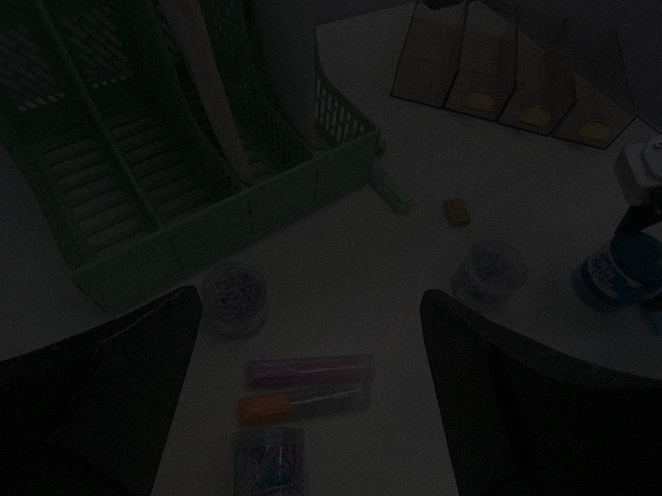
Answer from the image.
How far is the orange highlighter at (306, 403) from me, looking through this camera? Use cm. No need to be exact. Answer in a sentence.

The camera depth at the orange highlighter at (306, 403) is 35 cm.

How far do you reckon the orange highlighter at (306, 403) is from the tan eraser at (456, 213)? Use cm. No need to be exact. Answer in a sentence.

The vector from the orange highlighter at (306, 403) to the tan eraser at (456, 213) has a length of 28 cm.

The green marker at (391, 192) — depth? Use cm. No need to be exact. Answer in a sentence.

The estimated depth of the green marker at (391, 192) from the camera is 48 cm.

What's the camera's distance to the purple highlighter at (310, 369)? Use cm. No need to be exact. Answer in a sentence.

The range from the camera to the purple highlighter at (310, 369) is 37 cm.

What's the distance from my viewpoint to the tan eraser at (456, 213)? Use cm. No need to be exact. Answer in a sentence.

Along the camera's viewing axis, the tan eraser at (456, 213) is 48 cm out.

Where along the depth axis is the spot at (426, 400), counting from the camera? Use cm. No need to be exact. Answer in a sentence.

In this image, the depth of the spot at (426, 400) is roughly 38 cm.

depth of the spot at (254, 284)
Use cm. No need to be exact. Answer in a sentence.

The camera is separated from the spot at (254, 284) by 37 cm.

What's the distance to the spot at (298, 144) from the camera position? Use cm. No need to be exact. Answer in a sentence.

Looking through the camera, the spot at (298, 144) is about 42 cm away.

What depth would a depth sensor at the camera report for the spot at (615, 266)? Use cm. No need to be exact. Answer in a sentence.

Seen from the camera, the spot at (615, 266) lies at a depth of 39 cm.

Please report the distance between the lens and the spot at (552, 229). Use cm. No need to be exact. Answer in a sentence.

From the viewpoint of this photo, the spot at (552, 229) is 49 cm away.

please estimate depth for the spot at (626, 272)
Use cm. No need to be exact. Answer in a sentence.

The range from the camera to the spot at (626, 272) is 39 cm.

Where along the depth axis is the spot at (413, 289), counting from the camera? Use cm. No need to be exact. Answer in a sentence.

The camera sees the spot at (413, 289) at a depth of 43 cm.

